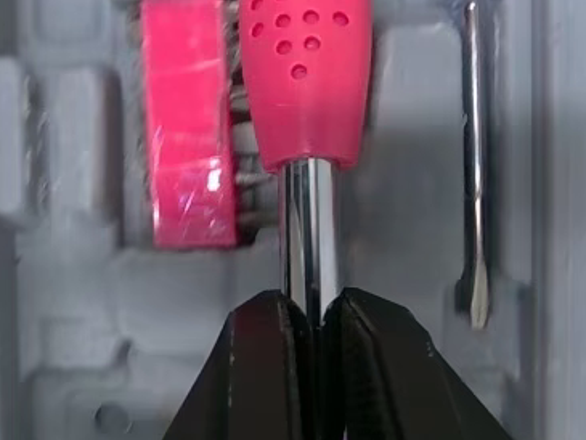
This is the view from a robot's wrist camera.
**In terms of depth, which comes first from the camera: the hammer at (304, 12) or the spot at (24, 39)?**
The hammer at (304, 12) is closer.

**In terms of depth, which comes first from the camera: the spot at (334, 24) or the slim screwdriver at (476, 110)?**
The spot at (334, 24) is closer.

**From where this photo was taken, how far away is the pink block at (188, 118)?**
Approximately 4.7 inches.

